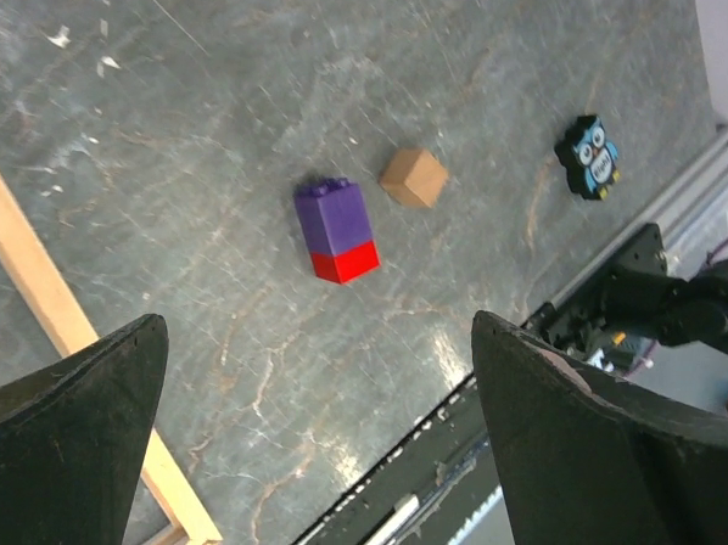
In the depth comparison of the wooden cube seen at x=413, y=177 and the tabletop seen at x=200, y=71, the closer one is the tabletop.
The straight-line distance between the purple-red block seen at x=335, y=231 and the owl toy seen at x=592, y=156 is two hundred eighty-three millimetres.
Relative to the camera, the purple-red block seen at x=335, y=231 sits at a depth of three hundred twenty-six millimetres.
In this image, the depth of the owl toy seen at x=592, y=156 is roughly four hundred sixty-nine millimetres.
The breadth of the wooden cube seen at x=413, y=177 is about forty-three millimetres.
